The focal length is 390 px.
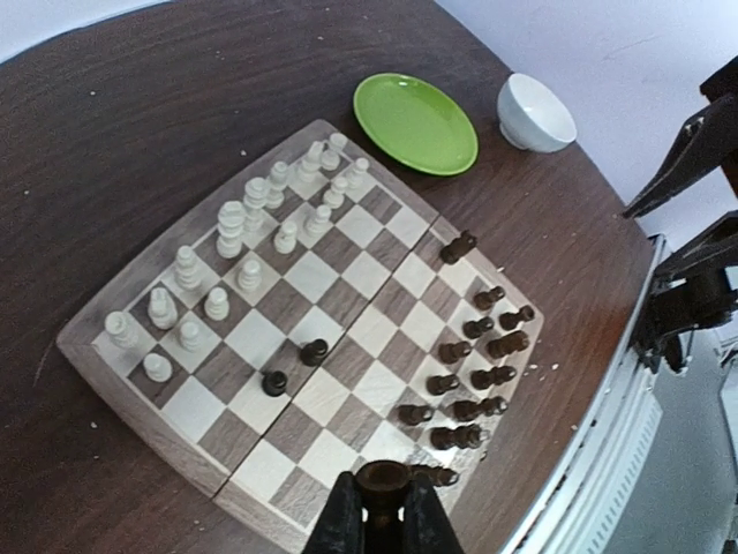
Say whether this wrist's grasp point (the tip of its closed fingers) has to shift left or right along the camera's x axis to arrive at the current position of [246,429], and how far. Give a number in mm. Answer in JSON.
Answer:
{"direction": "left", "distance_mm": 83}

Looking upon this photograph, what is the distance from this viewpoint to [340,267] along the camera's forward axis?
28.6 cm

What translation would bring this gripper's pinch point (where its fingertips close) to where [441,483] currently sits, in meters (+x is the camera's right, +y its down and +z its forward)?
(0.037, 0.068, 0.127)

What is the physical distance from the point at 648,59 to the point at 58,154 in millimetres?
793

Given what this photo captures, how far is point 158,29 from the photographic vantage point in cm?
33.3

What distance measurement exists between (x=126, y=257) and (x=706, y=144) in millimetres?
358

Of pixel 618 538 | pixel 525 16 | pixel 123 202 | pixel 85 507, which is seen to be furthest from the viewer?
pixel 525 16

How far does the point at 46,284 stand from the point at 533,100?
58.3 cm

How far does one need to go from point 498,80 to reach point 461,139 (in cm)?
22.8

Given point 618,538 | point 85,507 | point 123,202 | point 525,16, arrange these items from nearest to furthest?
point 85,507 → point 123,202 → point 618,538 → point 525,16

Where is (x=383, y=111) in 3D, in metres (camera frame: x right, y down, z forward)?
(0.004, -0.193, 0.395)

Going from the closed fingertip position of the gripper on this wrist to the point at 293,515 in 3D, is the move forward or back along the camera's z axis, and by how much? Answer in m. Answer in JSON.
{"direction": "forward", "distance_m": 0.117}

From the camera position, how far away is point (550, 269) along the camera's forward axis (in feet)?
1.377

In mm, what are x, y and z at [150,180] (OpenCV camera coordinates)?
(-189, -88, 275)

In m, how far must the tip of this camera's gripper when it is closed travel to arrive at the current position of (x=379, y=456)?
0.165

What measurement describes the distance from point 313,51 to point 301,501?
460mm

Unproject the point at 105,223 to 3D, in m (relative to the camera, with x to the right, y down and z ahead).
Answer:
(-0.213, -0.050, 0.248)

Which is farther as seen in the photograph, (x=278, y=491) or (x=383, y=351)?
(x=383, y=351)

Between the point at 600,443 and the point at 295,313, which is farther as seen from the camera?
the point at 600,443

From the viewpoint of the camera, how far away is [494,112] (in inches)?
19.65

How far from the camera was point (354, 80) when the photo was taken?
1.345 ft

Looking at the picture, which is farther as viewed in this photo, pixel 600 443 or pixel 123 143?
pixel 600 443

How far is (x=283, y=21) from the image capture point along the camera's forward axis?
409 millimetres

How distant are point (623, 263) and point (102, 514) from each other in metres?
0.657

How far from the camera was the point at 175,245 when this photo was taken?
243 mm

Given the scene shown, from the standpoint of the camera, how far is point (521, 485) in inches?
12.06

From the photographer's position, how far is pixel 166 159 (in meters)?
0.286
